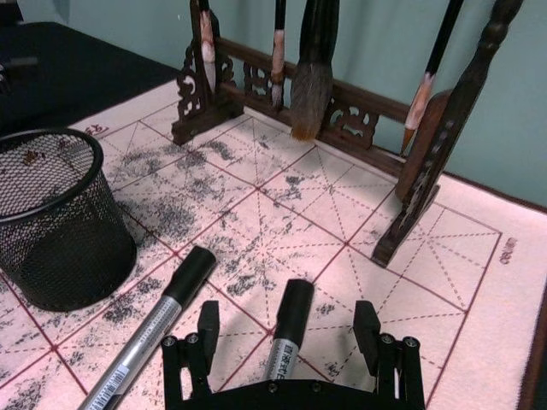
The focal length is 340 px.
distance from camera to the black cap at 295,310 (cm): 21.8
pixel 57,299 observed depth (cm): 22.3
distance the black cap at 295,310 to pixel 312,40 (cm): 18.0
